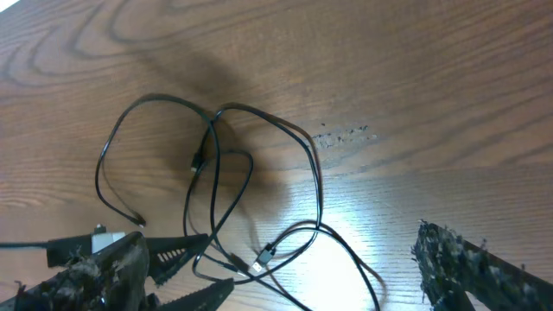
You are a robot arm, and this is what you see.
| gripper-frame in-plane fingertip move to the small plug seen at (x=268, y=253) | left by 9 mm, down by 199 mm |
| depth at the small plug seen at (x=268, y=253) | 367 mm |
